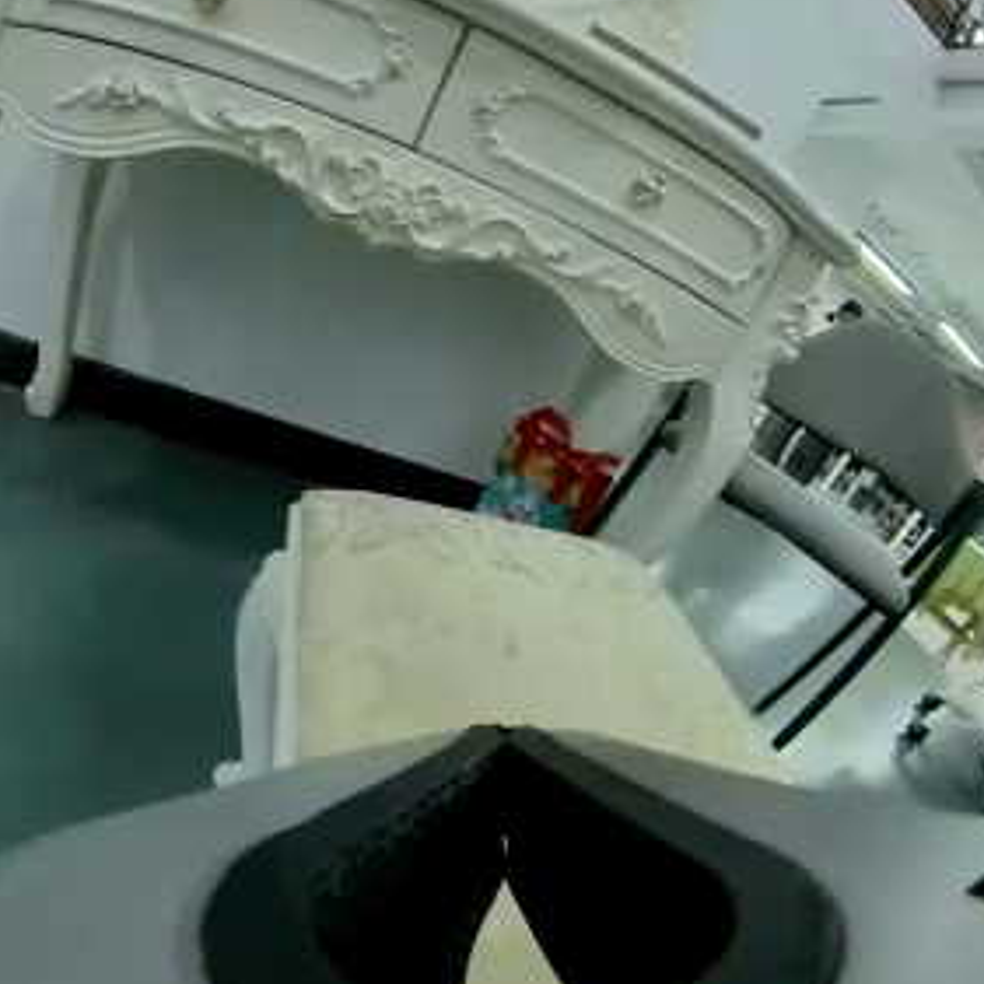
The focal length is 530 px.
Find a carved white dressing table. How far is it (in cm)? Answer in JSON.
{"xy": [393, 110], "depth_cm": 39.7}
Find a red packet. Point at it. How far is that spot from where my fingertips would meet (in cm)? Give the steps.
Where the fingertips would meet: pixel (533, 712), depth ~ 11.0 cm
Red packet: pixel (562, 477), depth ~ 86.2 cm
Ahead = object depth - fingertip depth = 86.2 - 11.0 = 75.2 cm
Right of the fingertips ~ 9.9 cm
Down from the fingertips ~ -3.9 cm
Total distance = sqrt(ahead**2 + right**2 + down**2) = sqrt(75.2**2 + 9.9**2 + (-3.9)**2) = 75.9 cm
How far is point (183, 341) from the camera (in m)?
0.841
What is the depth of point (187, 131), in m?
0.360
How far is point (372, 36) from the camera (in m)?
0.359
